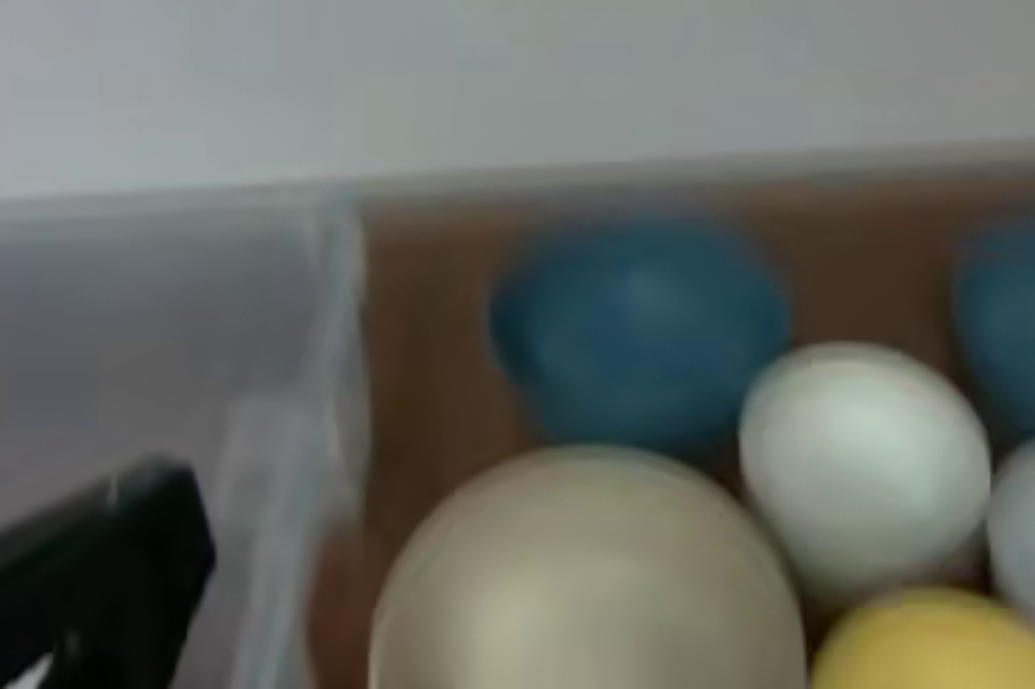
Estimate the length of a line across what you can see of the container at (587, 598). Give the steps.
Real size ≈ 15.8 cm
Edge pixels: (389, 583), (785, 583)
Size in pixels = 785 - 389 = 396 px
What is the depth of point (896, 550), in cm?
43.7
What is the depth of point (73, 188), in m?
0.63
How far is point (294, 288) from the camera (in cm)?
45.9
